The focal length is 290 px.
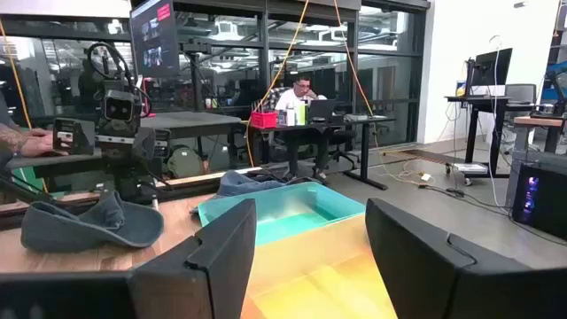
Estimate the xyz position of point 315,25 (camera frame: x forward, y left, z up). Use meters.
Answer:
(4.305, -0.413, 2.032)

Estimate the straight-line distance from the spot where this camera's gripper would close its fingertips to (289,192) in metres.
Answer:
0.51

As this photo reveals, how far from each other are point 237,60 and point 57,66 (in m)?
2.08

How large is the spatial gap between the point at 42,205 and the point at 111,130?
15.9cm

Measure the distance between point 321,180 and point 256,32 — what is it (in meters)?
2.25

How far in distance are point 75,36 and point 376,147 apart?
14.842 feet

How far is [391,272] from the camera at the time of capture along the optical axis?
0.282 feet

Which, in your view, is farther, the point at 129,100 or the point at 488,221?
the point at 488,221

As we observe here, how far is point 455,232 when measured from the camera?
2.31m

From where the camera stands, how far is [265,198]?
0.59 m

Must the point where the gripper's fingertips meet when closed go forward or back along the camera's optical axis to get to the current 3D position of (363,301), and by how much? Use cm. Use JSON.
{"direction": "forward", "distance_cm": 25.4}

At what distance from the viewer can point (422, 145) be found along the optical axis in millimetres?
5034

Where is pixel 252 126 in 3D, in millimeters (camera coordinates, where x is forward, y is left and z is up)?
(2628, 331, 311)

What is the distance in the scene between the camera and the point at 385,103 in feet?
16.67

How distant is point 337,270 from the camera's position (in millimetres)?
428

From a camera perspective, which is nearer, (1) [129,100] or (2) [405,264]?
(2) [405,264]

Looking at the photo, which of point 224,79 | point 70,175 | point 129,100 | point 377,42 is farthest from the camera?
point 377,42

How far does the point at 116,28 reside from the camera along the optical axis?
3.28m

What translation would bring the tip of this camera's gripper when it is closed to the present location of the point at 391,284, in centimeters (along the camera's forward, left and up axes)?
(-2.3, -2.1, -1.9)

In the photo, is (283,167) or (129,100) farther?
(283,167)

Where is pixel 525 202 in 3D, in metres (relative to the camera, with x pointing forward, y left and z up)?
(2.394, -1.999, -0.355)

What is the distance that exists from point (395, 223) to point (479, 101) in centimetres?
367.9

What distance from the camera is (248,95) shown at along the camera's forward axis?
4.11 metres

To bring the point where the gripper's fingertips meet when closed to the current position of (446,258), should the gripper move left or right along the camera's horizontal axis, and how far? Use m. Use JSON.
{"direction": "right", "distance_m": 0.024}

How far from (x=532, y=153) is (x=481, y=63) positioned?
4.217ft

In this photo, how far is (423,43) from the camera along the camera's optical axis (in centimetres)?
512.0

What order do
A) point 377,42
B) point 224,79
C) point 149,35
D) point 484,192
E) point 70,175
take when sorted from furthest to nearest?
point 377,42 → point 224,79 → point 484,192 → point 149,35 → point 70,175
